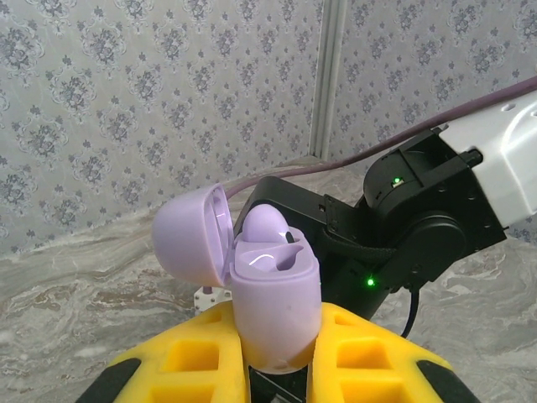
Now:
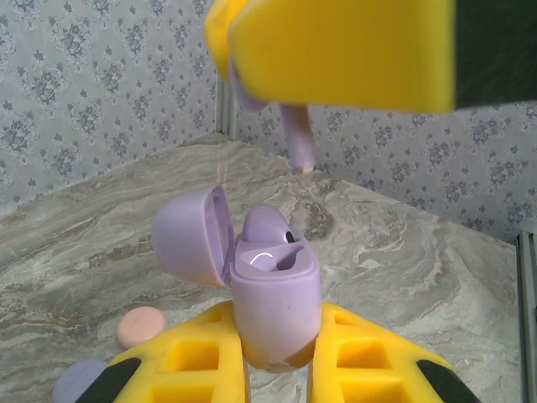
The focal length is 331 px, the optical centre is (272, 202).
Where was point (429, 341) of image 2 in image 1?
[524, 375]
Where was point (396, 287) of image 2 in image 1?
[488, 316]
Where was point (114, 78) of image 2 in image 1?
[228, 108]
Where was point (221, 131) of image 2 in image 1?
[314, 154]
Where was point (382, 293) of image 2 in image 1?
[471, 319]
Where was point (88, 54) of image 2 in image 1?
[211, 89]
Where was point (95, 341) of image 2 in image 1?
hidden
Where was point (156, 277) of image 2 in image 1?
hidden
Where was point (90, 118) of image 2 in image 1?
[207, 141]
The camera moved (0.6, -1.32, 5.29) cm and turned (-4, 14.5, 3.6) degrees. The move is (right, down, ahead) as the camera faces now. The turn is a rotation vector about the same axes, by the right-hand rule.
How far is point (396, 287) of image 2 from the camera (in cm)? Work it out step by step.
Same point in image 1: (488, 316)
Lens distortion: small
Without the rotation = (488, 316) rotated by (4, -14.5, -3.6) degrees = (386, 270)
Shift in y = 270 - 287 = -17 px
Pixels from centre = 270 - 202 = 68 px
Depth = (focal length · move down - pixels from centre · move ahead) / shift = (331 · (-1.32) - 68 · 5.29) / (-17) = (-436.92 - 359.72) / (-17) = -796.64 / (-17) = 46.9 cm
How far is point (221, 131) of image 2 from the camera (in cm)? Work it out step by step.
Same point in image 1: (314, 154)
Lens distortion: small
Without the rotation = (314, 154) rotated by (4, -14.5, -3.6) degrees = (226, 130)
Shift in x = 226 - 221 = 5 px, too small to triangulate
Depth ≈ 91.6 cm
